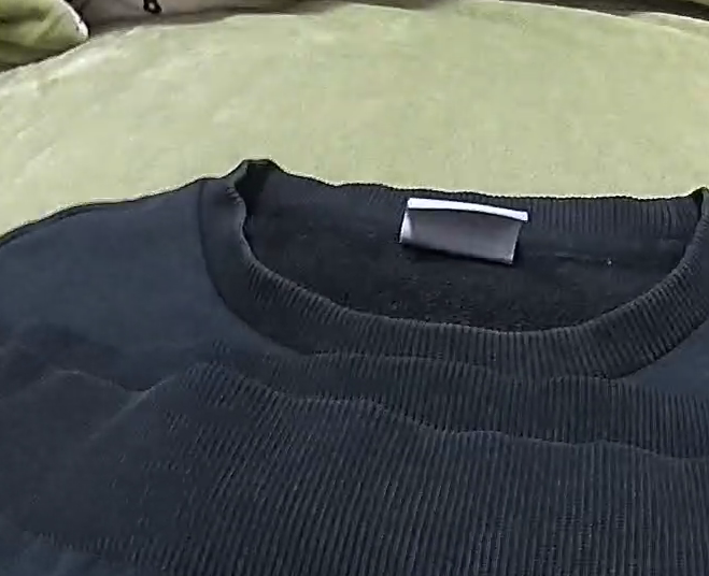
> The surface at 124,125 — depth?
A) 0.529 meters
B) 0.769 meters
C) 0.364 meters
C
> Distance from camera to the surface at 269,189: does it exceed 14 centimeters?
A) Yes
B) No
A
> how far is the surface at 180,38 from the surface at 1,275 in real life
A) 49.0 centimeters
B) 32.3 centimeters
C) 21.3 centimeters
B
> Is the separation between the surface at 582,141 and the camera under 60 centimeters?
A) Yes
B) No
A
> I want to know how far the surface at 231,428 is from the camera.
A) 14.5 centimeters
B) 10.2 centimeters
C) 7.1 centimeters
A
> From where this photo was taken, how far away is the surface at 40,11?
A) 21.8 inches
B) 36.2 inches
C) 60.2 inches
A
